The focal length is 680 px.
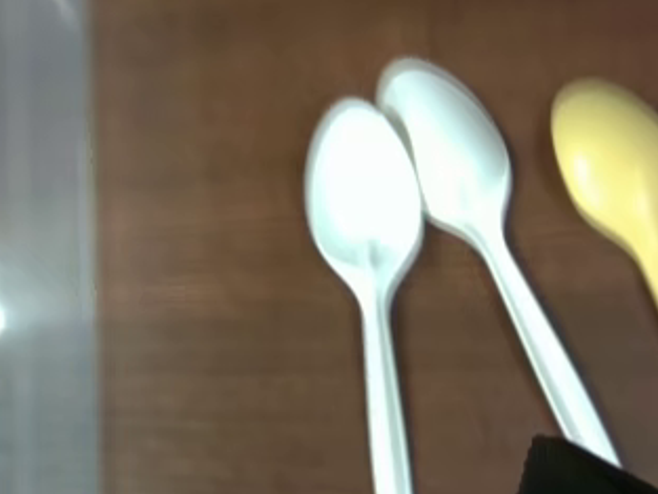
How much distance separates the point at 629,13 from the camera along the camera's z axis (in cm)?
25.2

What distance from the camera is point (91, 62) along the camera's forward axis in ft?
0.863

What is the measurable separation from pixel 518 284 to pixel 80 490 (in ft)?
0.585

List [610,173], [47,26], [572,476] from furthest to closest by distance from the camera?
[47,26] → [610,173] → [572,476]

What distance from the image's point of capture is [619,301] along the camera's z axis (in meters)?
0.248

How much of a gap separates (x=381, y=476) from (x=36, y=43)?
214mm

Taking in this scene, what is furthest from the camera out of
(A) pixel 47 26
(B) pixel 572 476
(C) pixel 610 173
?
(A) pixel 47 26

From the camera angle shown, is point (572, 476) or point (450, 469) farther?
point (450, 469)

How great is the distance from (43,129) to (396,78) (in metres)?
0.140

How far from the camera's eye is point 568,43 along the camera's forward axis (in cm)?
25.3

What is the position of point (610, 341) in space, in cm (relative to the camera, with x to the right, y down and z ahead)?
(9.0, 3.1, 24.8)

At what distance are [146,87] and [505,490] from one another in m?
0.195

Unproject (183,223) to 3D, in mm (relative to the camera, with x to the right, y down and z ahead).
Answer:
(-56, -9, 258)

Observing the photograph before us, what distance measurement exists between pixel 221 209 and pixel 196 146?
27 mm

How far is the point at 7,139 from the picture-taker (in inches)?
10.32

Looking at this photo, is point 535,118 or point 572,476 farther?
point 535,118

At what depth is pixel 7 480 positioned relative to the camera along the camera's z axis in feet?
0.844

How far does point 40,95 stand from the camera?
0.860 ft

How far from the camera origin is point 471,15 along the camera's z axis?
0.255 m

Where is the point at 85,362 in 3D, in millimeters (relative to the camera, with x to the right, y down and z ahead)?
(-95, 46, 257)

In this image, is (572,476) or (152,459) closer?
(572,476)

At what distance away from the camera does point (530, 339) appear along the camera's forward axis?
24.7 cm
